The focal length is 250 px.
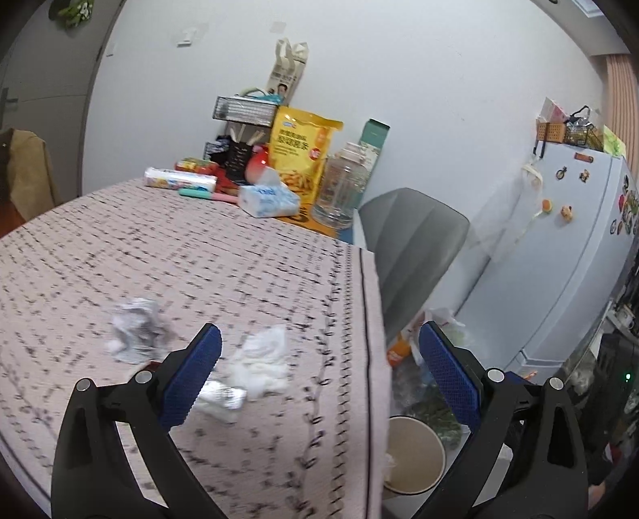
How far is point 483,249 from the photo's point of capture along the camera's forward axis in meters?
1.033

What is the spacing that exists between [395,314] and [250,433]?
696 mm

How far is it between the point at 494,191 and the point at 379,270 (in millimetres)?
679

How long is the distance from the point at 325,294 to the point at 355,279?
0.302 feet

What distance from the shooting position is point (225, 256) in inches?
14.93

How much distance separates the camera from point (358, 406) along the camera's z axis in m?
0.222

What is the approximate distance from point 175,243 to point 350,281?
1.019 ft

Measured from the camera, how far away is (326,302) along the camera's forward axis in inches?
14.42

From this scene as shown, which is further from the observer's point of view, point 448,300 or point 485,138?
point 448,300

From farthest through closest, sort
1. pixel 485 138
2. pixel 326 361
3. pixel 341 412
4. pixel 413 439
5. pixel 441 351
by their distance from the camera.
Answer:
pixel 485 138 > pixel 413 439 > pixel 326 361 > pixel 341 412 > pixel 441 351

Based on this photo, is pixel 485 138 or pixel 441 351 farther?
pixel 485 138

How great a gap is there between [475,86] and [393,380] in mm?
1479

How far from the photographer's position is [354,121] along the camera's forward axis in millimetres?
887

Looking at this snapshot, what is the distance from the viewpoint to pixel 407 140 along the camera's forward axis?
891mm

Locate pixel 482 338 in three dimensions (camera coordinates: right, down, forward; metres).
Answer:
(0.746, 0.367, 0.919)

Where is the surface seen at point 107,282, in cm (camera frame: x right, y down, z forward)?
(-27.1, 3.1, 23.1)

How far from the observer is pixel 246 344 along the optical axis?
0.711 ft

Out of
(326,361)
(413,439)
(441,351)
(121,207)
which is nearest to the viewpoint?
(441,351)

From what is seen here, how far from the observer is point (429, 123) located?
84.4 cm

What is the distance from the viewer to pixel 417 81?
77.2 cm

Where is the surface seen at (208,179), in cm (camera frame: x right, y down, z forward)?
(-28.0, -20.2, 56.3)

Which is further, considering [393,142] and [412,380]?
[412,380]

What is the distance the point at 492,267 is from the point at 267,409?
119.4 centimetres
